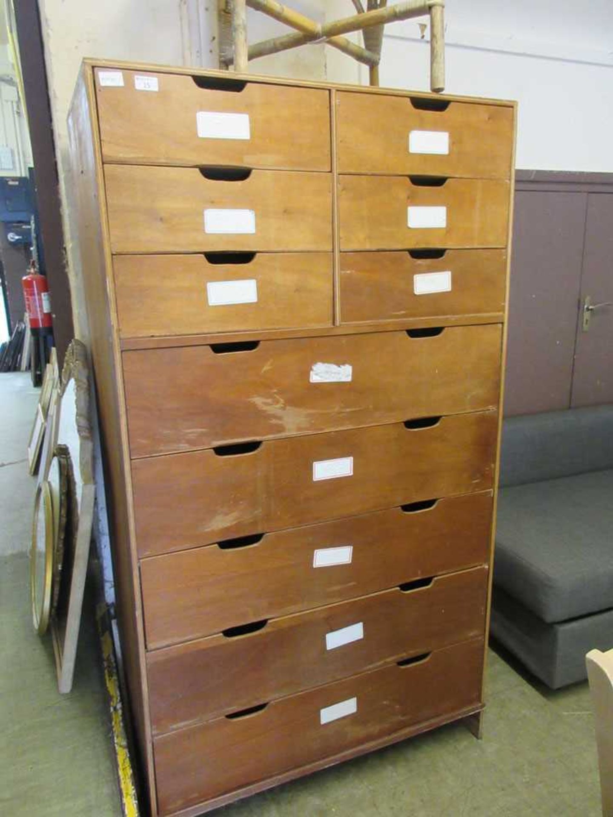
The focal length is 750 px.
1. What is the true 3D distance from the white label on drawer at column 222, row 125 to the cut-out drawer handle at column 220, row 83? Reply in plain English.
0.3 feet or so.
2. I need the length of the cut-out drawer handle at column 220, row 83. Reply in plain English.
Roughly 0.4 feet at its longest.
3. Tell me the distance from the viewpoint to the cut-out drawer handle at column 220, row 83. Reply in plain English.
The cut-out drawer handle at column 220, row 83 sits about 5.0 feet away.
